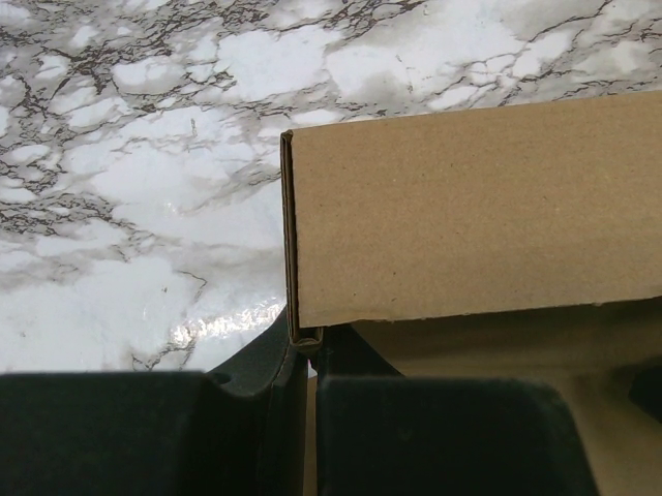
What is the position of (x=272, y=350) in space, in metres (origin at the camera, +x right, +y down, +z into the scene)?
(-0.014, 0.022, 0.091)

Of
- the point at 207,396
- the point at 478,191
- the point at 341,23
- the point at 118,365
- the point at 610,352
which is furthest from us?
the point at 341,23

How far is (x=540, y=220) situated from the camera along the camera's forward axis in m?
0.085

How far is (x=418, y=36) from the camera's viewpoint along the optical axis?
7.99 inches

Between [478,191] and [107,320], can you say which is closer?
[478,191]

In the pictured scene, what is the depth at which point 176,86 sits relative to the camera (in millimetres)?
211

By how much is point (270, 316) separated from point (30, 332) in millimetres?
117

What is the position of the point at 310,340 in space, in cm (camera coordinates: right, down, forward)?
(-0.5, 1.9, 8.9)

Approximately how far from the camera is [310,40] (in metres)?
0.208

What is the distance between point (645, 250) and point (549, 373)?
0.099m

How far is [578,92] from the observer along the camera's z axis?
7.45 inches

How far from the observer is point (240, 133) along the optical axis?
0.661 feet

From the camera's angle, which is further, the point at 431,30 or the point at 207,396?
the point at 431,30

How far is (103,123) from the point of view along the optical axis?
0.210 meters

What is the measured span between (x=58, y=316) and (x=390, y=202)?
181 millimetres

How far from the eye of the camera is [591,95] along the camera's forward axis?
0.188 m

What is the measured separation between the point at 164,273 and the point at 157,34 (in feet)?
0.434

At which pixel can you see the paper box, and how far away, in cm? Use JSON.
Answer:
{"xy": [476, 207], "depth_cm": 8.8}
